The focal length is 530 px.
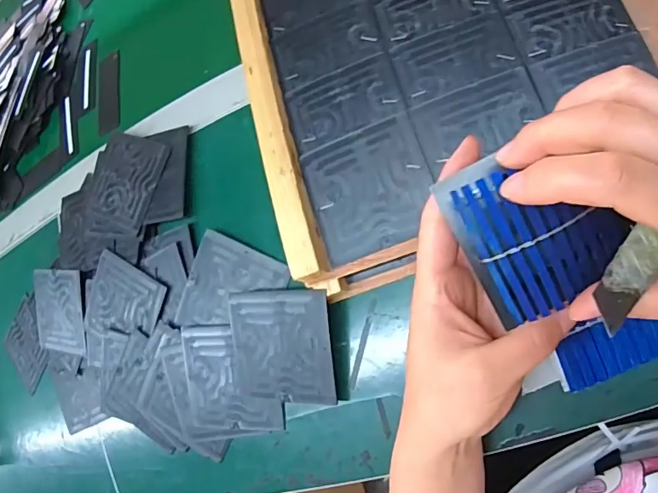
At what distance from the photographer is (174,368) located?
393 millimetres

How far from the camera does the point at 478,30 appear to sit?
1.026 feet

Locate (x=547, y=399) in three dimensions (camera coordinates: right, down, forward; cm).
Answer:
(13.6, 9.7, 30.0)

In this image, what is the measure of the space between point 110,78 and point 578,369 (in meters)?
0.496

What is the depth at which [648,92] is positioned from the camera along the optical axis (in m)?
0.165

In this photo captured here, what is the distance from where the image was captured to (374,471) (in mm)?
342

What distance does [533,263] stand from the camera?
222 mm

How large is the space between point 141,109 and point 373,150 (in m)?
0.248

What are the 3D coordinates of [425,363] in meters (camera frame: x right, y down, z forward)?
(0.047, 0.057, 0.248)

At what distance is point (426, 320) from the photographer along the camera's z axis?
247 mm

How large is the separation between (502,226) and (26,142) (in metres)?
0.529

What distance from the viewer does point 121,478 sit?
430 millimetres

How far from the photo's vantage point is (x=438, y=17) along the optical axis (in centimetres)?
32.5

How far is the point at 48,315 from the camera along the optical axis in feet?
1.511

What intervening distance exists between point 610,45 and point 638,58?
0.064 ft

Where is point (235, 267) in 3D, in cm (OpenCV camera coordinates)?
(-7.0, 1.5, 38.8)

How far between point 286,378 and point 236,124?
0.199 meters

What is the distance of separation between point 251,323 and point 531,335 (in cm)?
20.4
